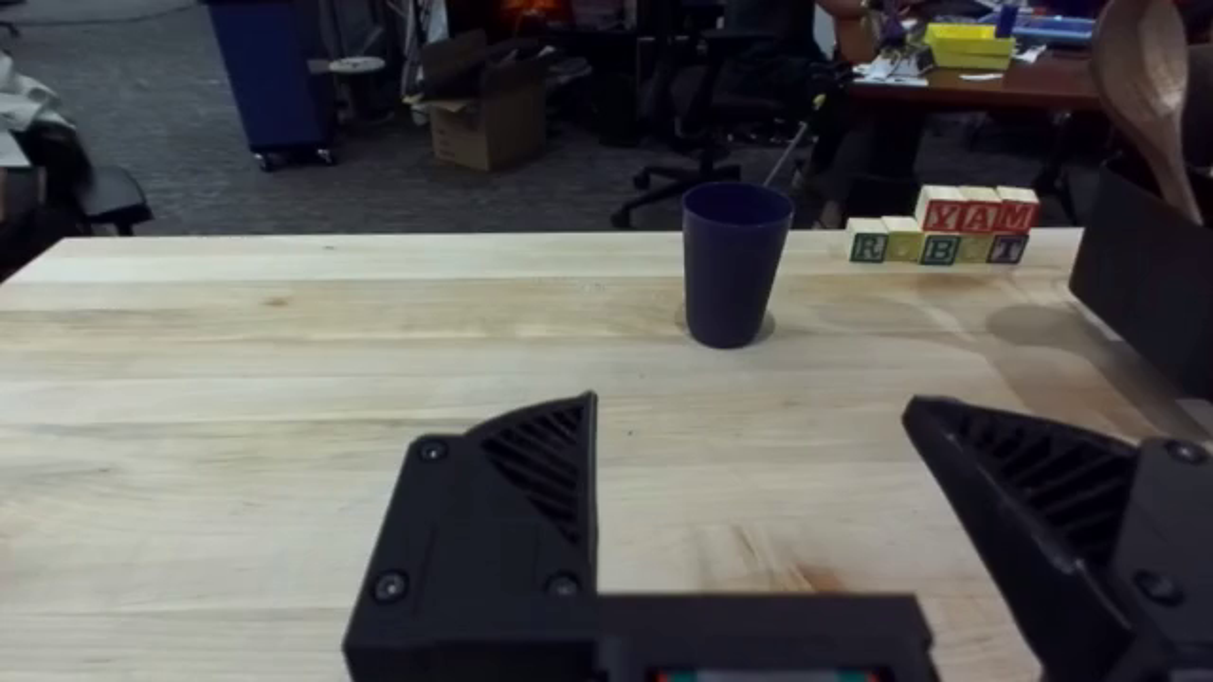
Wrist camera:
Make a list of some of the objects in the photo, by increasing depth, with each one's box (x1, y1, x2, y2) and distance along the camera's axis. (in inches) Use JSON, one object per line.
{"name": "wooden spoon", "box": [1092, 0, 1202, 224], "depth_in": 15.4}
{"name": "black box", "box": [1069, 161, 1213, 398], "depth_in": 17.2}
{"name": "dark purple cup", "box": [682, 182, 794, 349], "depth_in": 17.6}
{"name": "wooden letter block", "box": [995, 188, 1039, 233], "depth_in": 23.3}
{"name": "wooden letter block", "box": [959, 186, 1003, 233], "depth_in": 23.4}
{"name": "wooden letter block", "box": [914, 186, 965, 233], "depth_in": 23.4}
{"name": "wooden letter block", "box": [881, 216, 923, 263], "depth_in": 23.9}
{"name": "wooden letter block", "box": [987, 233, 1029, 263], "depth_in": 24.0}
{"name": "wooden letter block", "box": [847, 218, 889, 263], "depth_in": 24.0}
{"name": "yellow box", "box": [955, 235, 993, 263], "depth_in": 24.1}
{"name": "wooden letter block", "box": [919, 233, 961, 265], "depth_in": 24.1}
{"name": "black office chair", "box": [0, 123, 154, 280], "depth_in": 43.3}
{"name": "yellow box", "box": [925, 23, 1014, 70], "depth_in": 62.4}
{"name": "cardboard box", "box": [413, 30, 548, 170], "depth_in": 97.1}
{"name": "blue cabinet", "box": [208, 0, 335, 170], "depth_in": 101.3}

